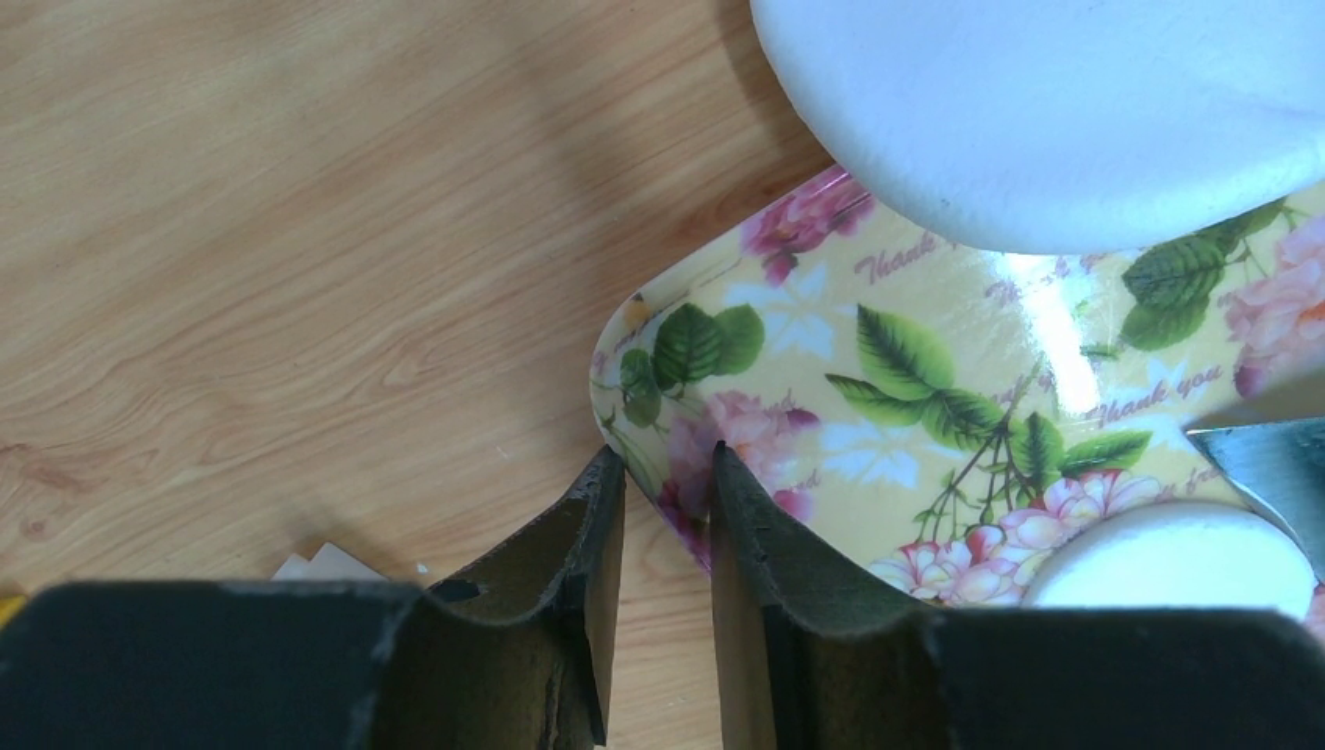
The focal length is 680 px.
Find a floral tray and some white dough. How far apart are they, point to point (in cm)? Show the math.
Floral tray: at (950, 391), depth ≈ 13.9 cm
White dough: at (1060, 125), depth ≈ 9.3 cm
Offset in the image plane ≈ 3.8 cm
Depth offset = 13.9 − 9.3 = 4.6 cm
Distance = √(offset in the image plane² + depth offset²) = √(3.8² + 4.6²) = 6.0 cm
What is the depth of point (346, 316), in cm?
14.5
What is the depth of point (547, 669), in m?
0.061
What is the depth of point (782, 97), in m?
0.123
